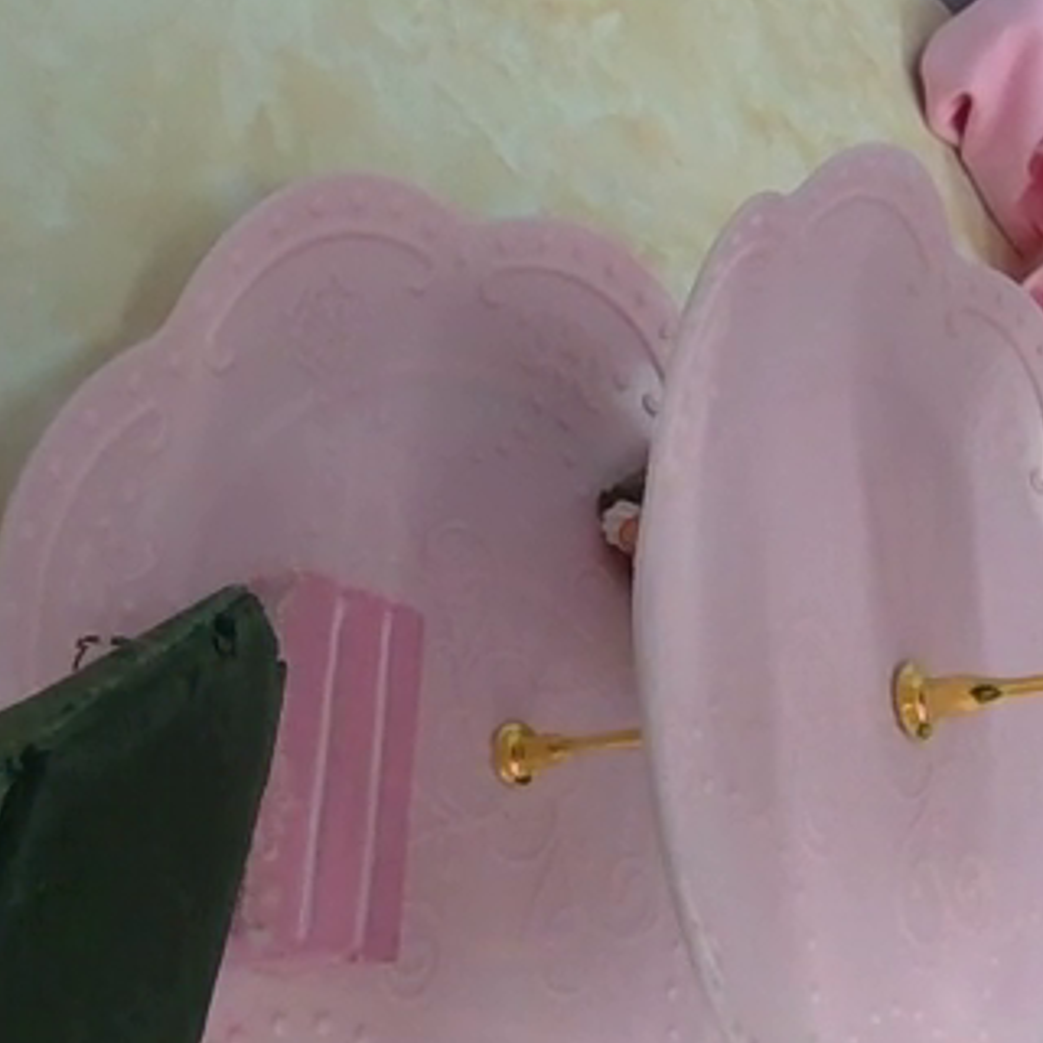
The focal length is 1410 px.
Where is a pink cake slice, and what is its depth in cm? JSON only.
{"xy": [327, 868], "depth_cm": 23.7}
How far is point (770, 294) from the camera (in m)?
0.235
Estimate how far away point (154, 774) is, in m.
0.114
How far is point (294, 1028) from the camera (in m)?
0.256
